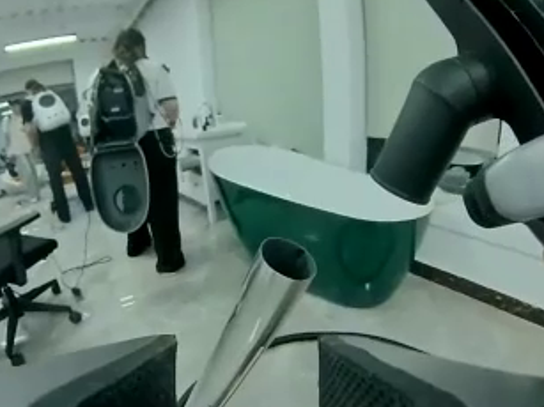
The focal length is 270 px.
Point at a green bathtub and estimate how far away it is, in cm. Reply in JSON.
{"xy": [325, 223], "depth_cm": 108.0}
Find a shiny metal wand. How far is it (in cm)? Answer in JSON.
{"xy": [238, 344], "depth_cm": 15.1}
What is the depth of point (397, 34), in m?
1.246
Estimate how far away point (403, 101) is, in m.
1.366
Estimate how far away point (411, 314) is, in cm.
111.2
